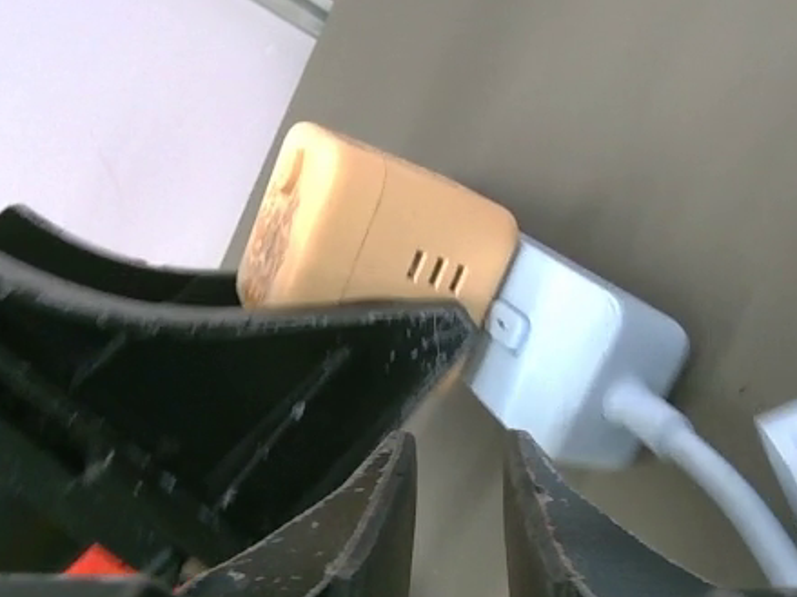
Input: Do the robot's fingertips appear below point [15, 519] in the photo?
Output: no
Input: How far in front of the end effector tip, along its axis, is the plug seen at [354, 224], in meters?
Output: approx. 0.051 m
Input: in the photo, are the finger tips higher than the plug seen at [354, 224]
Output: no
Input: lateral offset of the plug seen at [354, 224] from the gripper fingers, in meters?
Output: left 0.025 m
